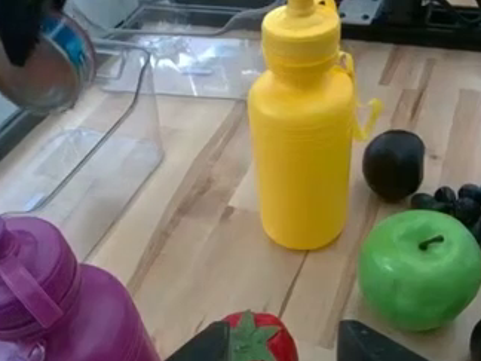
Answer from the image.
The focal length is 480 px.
the purple bottle @ (x=66, y=346) less than 6.5 cm from the end effector fingertips
Yes or no?
no
From the camera's perspective on the wrist, up or down to point at the red tomato @ (x=260, y=339)?
down
For the yellow bottle @ (x=303, y=103), give the up-or-down offset from the gripper's boresight in the wrist image. In centimeters, please.
up by 4.1 cm
